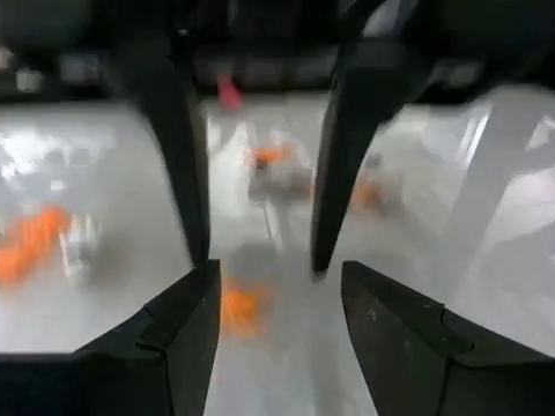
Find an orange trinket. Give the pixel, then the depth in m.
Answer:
(239, 306), 0.140 m

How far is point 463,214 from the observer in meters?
0.19

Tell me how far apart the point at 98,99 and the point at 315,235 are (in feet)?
0.79

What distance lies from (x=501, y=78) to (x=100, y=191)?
189mm

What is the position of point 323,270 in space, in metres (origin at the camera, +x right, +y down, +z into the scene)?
(0.016, 0.023, 0.137)

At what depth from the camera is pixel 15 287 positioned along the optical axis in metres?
0.14

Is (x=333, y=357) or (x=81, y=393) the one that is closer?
(x=81, y=393)

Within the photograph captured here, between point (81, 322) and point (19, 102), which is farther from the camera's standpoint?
point (19, 102)

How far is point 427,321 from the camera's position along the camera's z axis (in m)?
0.07

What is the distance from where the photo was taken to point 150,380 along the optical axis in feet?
0.16

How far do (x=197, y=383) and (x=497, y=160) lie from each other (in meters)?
0.23

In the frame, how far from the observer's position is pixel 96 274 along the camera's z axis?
149mm

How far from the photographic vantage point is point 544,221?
191mm

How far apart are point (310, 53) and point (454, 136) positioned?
161mm

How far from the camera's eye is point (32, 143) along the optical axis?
0.23 metres

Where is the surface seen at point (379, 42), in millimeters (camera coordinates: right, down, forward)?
(35, -57, 132)

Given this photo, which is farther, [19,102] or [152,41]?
[19,102]

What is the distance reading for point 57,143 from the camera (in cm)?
23.5
